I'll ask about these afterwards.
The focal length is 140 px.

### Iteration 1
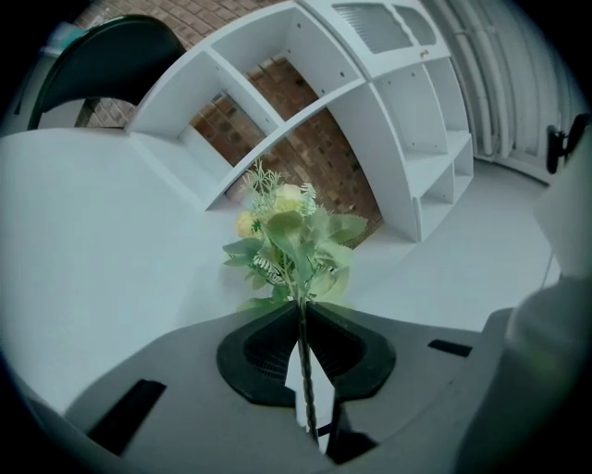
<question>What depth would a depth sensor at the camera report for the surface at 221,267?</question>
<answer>21.1 cm</answer>
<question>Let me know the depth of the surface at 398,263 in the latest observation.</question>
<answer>56.9 cm</answer>

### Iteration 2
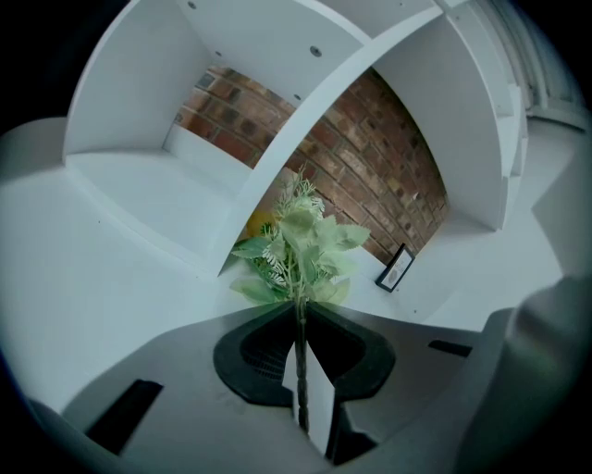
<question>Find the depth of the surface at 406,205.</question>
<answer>46.5 cm</answer>
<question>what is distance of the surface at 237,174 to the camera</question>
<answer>27.2 cm</answer>
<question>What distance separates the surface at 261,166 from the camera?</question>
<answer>8.4 cm</answer>

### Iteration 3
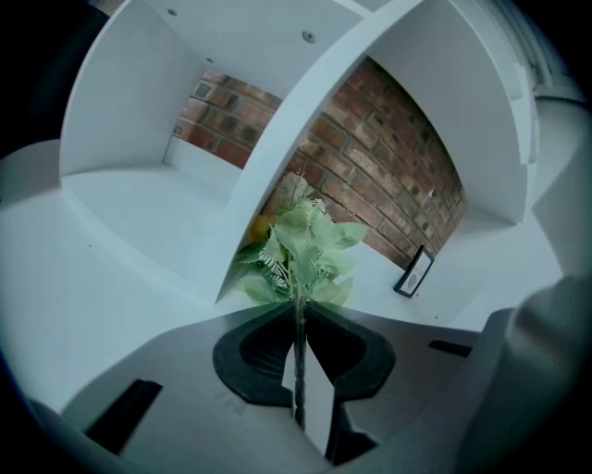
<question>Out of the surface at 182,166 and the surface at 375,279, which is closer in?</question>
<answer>The surface at 182,166</answer>
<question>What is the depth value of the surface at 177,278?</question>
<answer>8.8 cm</answer>

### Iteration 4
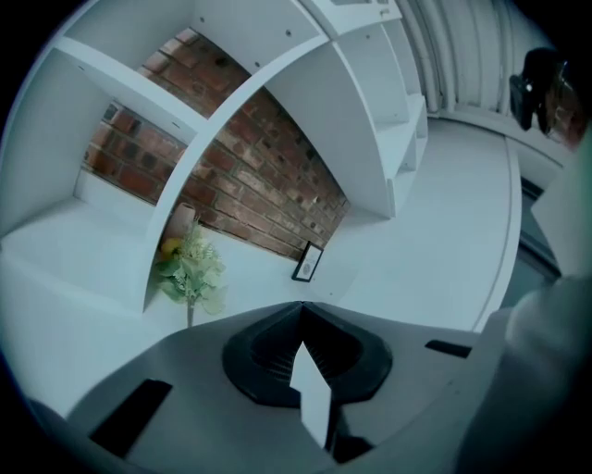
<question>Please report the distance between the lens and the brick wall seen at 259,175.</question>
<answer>43.8 cm</answer>
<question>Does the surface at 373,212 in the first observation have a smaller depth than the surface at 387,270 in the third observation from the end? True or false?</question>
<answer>False</answer>

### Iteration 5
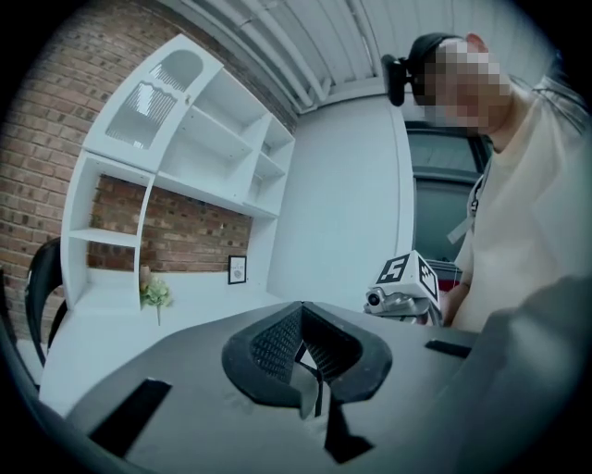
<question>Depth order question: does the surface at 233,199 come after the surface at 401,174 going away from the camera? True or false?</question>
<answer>False</answer>
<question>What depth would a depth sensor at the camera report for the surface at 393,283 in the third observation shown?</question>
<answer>44.3 cm</answer>
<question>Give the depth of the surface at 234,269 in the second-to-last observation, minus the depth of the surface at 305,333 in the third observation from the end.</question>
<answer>32.1 cm</answer>
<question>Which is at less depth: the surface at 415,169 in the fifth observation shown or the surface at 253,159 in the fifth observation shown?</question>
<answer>The surface at 253,159 in the fifth observation shown</answer>
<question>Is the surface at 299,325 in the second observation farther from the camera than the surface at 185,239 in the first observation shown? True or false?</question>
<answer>False</answer>
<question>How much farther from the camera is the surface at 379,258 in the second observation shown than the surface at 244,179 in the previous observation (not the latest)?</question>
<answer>15.7 cm</answer>
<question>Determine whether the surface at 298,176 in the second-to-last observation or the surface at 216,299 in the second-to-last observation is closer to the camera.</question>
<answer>The surface at 216,299 in the second-to-last observation</answer>
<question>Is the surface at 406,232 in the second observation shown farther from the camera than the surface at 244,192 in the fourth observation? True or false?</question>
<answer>True</answer>
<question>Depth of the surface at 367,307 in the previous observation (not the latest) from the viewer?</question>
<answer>53.0 cm</answer>
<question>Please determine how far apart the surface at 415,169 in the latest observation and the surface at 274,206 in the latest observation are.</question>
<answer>125.9 cm</answer>
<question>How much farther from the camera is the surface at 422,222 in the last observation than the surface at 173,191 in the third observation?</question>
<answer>79.7 cm</answer>
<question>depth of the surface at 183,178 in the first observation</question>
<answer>24.2 cm</answer>
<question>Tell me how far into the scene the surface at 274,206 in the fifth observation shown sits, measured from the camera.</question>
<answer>89.6 cm</answer>
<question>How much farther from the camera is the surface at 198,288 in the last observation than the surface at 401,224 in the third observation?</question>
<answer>24.6 cm</answer>
